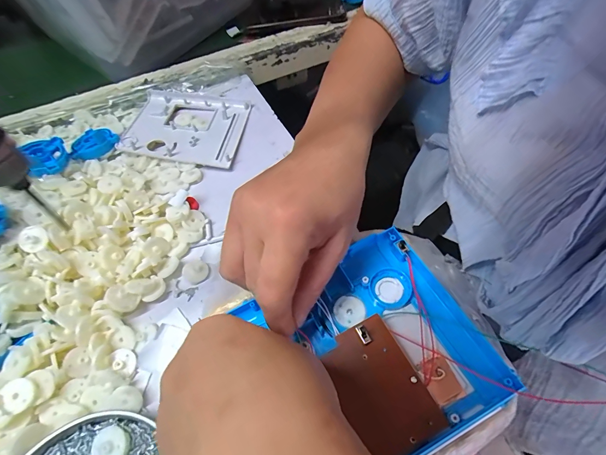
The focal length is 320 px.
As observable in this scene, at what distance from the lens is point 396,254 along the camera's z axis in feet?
0.83

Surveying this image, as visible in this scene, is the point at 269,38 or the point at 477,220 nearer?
the point at 477,220

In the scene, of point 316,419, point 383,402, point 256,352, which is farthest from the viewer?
point 383,402

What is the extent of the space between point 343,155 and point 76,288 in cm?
24.2

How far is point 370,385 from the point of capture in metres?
0.20

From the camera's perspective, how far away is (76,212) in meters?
0.31

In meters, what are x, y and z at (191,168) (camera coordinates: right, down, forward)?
(-0.128, -0.068, 0.368)

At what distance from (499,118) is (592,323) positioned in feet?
0.41

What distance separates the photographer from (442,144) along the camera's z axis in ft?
1.30

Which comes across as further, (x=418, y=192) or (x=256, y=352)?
(x=418, y=192)

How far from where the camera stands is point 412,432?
0.19 meters

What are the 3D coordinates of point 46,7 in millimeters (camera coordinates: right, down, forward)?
(-319, -273, 399)

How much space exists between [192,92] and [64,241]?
26.0cm

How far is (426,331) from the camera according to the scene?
0.22 metres

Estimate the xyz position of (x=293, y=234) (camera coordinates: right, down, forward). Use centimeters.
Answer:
(-0.5, 0.4, 16.7)

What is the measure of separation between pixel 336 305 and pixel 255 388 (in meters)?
0.14

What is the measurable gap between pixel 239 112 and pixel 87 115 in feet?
0.67

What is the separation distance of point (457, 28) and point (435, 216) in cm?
16.2

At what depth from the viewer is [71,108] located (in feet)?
1.42

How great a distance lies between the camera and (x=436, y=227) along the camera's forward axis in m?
0.32

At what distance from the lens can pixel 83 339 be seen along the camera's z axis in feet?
0.83

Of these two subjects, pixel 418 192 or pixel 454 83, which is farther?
pixel 418 192

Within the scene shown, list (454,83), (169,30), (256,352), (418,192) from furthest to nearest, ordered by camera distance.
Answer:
(169,30), (418,192), (454,83), (256,352)
